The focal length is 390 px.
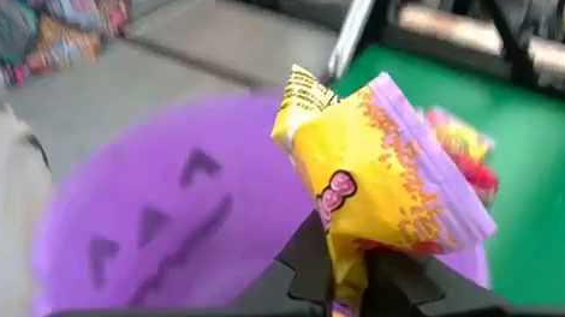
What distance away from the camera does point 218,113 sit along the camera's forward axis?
0.726 feet

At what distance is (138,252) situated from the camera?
223 millimetres

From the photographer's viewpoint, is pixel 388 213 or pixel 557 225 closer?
pixel 388 213

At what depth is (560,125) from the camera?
455 millimetres

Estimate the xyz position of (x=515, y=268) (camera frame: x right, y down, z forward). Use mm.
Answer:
(186, 88, 302)

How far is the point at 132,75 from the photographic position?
205.6cm

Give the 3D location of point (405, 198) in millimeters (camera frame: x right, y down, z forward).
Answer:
(24, 8, 75)

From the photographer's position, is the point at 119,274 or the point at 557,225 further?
the point at 557,225

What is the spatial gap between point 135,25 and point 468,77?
2.344m

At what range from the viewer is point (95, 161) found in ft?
0.589

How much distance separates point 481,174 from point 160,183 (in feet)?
0.925

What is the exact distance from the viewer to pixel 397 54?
1.852 ft

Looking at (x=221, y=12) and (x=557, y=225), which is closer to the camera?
(x=557, y=225)

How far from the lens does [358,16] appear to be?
1.712 feet

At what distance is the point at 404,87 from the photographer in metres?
0.499

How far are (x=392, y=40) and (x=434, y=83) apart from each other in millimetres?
104

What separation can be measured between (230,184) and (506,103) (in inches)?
15.81

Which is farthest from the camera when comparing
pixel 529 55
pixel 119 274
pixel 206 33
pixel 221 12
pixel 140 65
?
pixel 221 12

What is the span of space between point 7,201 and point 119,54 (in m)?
1.895

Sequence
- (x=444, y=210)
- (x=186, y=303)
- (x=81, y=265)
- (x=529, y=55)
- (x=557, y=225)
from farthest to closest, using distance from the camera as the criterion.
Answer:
(x=529, y=55), (x=557, y=225), (x=186, y=303), (x=81, y=265), (x=444, y=210)

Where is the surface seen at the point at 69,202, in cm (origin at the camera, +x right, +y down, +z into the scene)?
(-8.8, 1.8, 16.6)

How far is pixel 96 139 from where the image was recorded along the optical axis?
65.58 inches

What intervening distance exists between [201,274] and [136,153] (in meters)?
0.107
